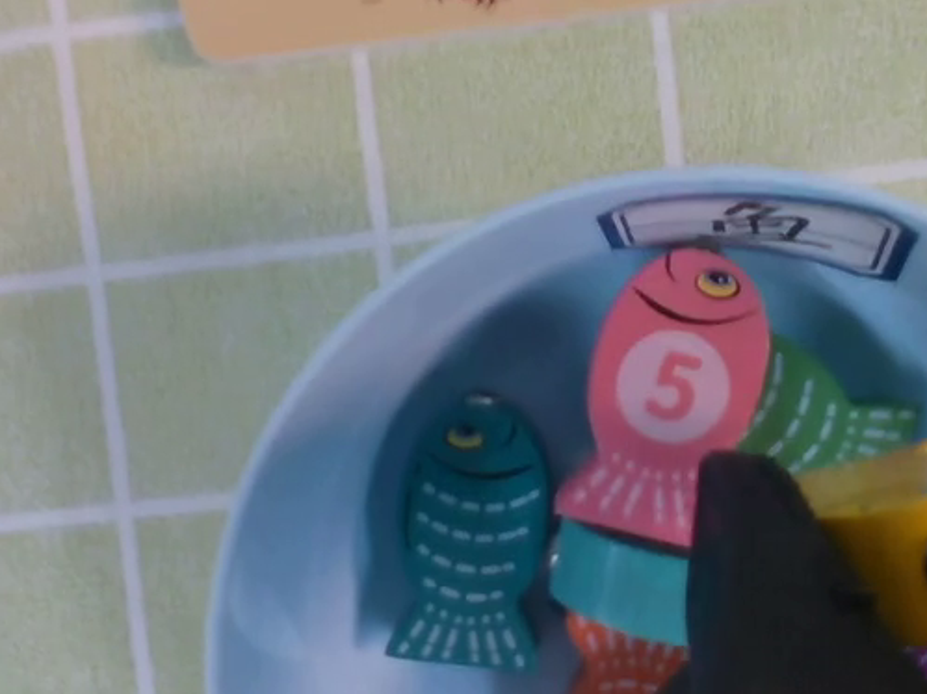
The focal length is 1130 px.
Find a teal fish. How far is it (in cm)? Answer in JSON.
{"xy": [472, 531], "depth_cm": 16.5}
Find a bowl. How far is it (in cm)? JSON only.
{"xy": [329, 459], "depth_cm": 15.5}
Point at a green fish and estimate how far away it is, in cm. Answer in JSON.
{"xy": [820, 409], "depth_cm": 16.2}
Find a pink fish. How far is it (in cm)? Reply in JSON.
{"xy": [671, 394], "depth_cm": 15.2}
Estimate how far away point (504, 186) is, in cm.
18.1
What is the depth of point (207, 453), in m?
0.185
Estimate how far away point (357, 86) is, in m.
0.182
